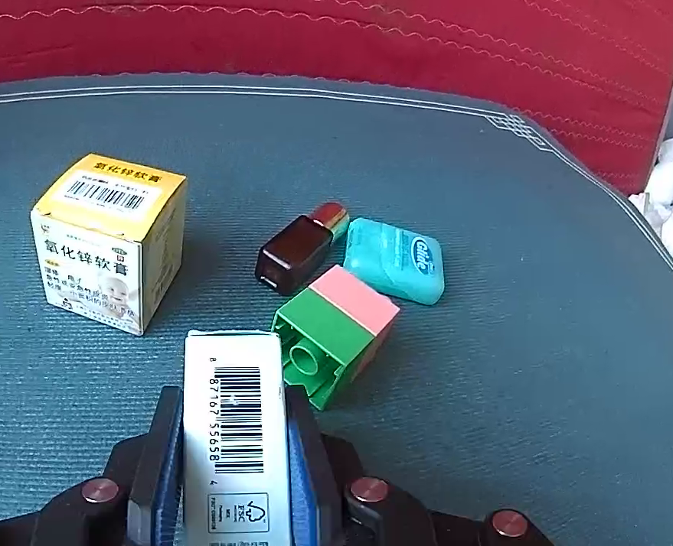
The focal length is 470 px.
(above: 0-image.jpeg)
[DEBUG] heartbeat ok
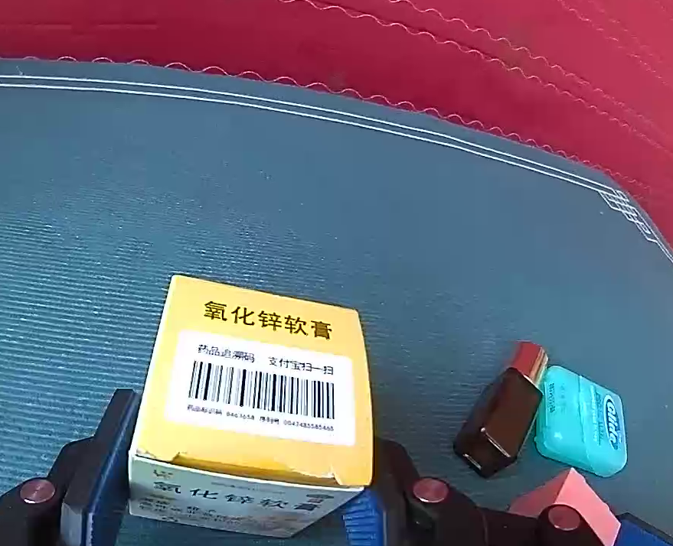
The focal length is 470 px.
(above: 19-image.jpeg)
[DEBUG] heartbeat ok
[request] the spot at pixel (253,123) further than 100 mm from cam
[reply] Yes.
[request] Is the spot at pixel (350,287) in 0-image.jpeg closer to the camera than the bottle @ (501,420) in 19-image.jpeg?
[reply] No.
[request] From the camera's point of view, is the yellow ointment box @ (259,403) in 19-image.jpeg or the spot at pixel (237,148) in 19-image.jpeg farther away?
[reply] The spot at pixel (237,148) in 19-image.jpeg.
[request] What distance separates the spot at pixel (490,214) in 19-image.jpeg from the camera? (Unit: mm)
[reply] 297 mm.
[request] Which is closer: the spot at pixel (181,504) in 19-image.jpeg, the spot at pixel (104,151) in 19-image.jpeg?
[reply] The spot at pixel (181,504) in 19-image.jpeg.
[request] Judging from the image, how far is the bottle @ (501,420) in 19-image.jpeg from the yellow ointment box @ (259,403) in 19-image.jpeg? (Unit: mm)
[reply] 101 mm.
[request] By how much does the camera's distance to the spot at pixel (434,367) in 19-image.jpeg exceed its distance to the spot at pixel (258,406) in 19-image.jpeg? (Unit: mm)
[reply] 101 mm.
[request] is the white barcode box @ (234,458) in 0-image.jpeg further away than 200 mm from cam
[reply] No.
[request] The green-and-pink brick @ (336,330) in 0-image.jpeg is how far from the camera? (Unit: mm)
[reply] 162 mm.
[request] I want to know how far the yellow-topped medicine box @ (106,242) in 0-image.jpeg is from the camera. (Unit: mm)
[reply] 144 mm.
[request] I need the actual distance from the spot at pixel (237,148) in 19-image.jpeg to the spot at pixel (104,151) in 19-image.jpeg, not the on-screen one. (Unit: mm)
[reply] 73 mm.
